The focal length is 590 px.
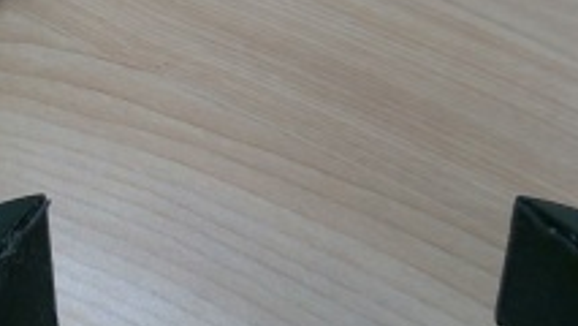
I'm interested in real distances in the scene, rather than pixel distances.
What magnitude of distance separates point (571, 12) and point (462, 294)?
0.123 m

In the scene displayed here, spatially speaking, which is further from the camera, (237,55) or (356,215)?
(237,55)

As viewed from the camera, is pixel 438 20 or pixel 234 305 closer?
pixel 234 305

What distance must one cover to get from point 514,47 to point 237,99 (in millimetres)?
99

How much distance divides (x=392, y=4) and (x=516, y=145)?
0.230ft

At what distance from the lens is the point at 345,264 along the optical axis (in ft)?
0.547

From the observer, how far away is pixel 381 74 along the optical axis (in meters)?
0.205

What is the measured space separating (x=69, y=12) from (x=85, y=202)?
0.269ft

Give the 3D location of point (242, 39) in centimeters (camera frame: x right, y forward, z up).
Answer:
(-1.7, 21.0, 4.3)

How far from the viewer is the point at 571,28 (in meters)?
0.223

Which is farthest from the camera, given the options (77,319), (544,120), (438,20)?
(438,20)

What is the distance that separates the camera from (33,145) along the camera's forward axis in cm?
18.0

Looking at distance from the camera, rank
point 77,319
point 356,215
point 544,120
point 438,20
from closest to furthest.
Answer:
point 77,319 < point 356,215 < point 544,120 < point 438,20

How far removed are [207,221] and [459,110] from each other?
9.1 cm

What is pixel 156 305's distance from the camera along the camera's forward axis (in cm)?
15.5

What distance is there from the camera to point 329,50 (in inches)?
8.27

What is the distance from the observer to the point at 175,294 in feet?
0.517

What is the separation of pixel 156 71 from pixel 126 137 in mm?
28

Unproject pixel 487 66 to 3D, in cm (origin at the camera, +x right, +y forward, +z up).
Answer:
(6.6, 21.0, 3.2)

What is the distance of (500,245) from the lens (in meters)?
0.174

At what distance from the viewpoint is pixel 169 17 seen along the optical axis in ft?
0.702

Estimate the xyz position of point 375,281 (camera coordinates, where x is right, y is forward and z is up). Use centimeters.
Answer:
(2.3, 16.5, -3.3)
